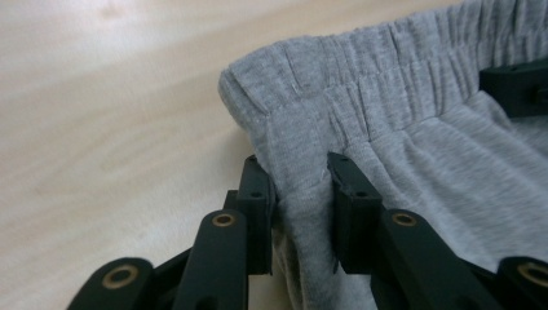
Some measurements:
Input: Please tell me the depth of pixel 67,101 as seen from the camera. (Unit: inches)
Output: Estimated at 5.3 in.
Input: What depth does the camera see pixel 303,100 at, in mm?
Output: Its depth is about 95 mm.
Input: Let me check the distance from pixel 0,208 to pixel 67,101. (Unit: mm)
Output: I'd say 54 mm.
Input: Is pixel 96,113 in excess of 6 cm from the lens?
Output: Yes
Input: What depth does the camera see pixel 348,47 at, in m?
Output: Estimated at 0.120 m.
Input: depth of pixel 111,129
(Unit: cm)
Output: Somewhere near 13.3 cm.
